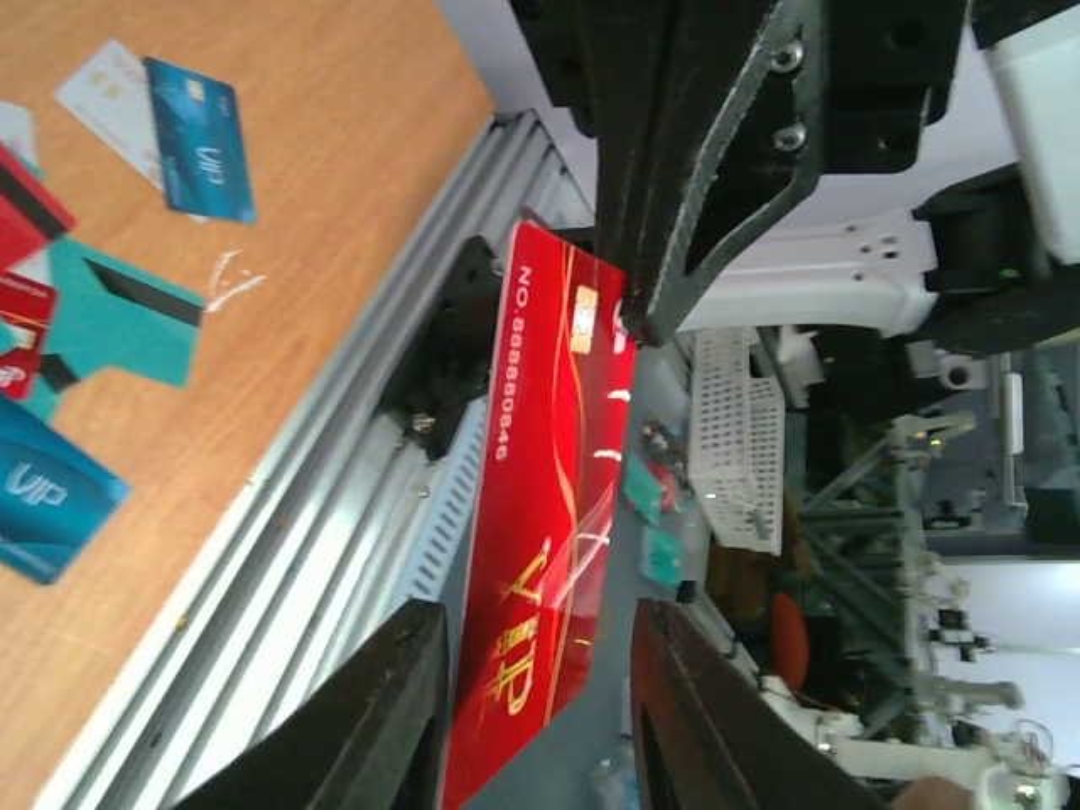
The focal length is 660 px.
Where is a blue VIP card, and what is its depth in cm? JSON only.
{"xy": [196, 113], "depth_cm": 37.4}
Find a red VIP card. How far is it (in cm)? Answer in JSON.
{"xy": [564, 350], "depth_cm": 10.5}
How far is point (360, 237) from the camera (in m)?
0.47
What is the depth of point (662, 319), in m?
0.13
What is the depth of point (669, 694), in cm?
7.8
